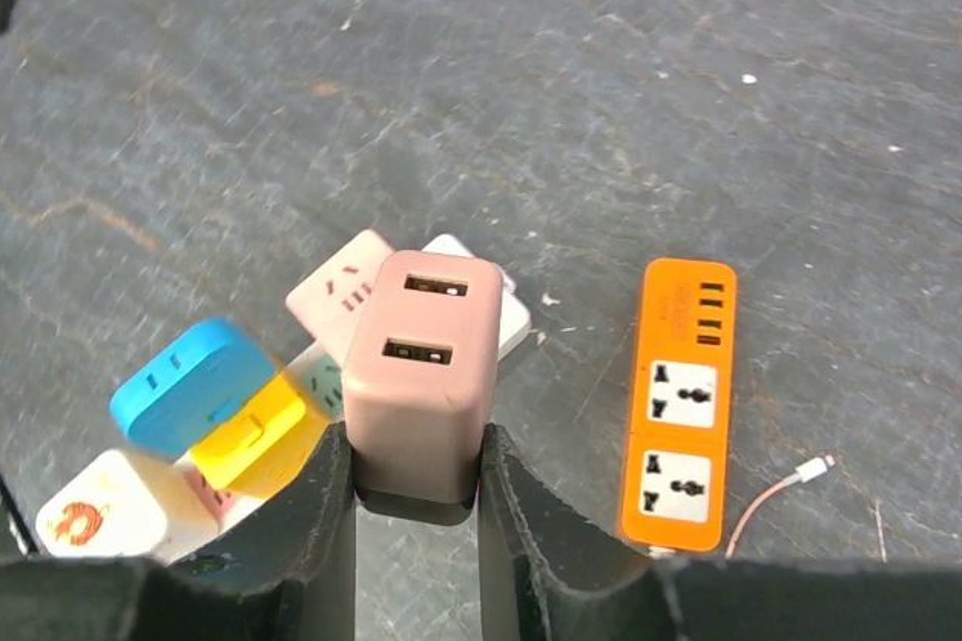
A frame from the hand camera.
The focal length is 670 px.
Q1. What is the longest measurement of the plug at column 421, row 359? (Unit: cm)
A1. 5 centimeters

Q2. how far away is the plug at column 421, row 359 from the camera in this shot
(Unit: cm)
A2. 12 centimeters

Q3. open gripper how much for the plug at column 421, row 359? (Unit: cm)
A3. 3 centimeters

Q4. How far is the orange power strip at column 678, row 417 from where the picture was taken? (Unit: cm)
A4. 35 centimeters

